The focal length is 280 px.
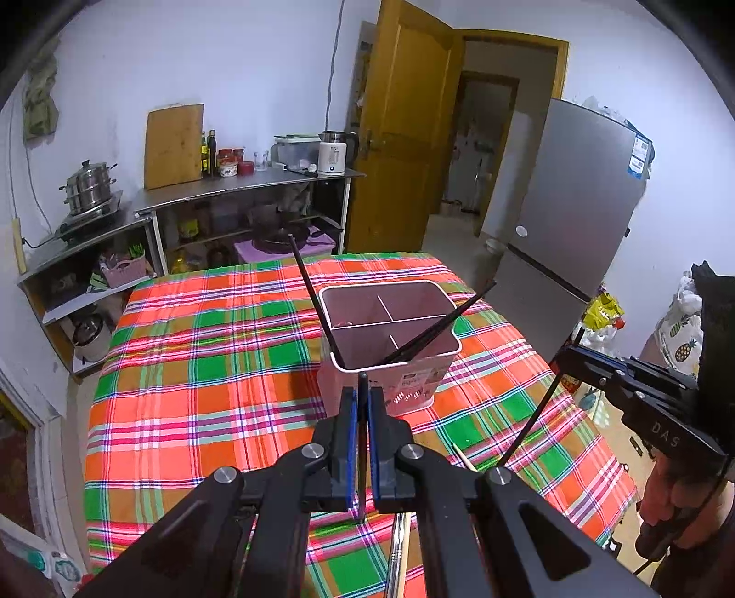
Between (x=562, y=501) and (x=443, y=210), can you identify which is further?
(x=443, y=210)

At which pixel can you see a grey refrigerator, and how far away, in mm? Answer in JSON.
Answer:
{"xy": [575, 197], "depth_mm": 840}

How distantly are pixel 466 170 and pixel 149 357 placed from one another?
4.11 meters

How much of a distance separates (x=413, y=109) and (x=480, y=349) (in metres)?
1.71

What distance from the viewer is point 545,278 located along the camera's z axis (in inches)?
41.98

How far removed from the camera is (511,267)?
119.8 cm

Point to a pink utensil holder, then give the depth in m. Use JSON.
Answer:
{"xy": [390, 331], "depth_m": 0.312}

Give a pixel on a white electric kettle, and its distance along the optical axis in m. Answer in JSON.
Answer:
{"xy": [333, 154], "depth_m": 1.239}

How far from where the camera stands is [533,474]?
0.29 m

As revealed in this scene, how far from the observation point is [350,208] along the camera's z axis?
161.8 centimetres

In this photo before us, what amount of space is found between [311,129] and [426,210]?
110.5 cm

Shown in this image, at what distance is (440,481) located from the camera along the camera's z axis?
6.5 cm

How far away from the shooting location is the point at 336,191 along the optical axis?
5.146 ft

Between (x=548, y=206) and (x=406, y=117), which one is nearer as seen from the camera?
(x=548, y=206)

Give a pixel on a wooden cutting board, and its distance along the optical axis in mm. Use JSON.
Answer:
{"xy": [173, 144], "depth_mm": 983}

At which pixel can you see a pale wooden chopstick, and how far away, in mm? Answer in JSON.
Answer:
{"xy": [464, 458], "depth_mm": 309}

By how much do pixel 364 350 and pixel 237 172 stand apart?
4.708ft

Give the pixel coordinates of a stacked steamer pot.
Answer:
[90,187]

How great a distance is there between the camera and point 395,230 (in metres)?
2.02

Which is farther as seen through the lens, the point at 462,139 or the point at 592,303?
the point at 462,139

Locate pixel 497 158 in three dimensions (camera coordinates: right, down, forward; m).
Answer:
(1.451, -1.782, 2.449)

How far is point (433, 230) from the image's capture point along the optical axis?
9.459ft

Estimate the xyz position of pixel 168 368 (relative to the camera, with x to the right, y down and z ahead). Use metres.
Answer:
(-0.282, 0.067, 0.333)
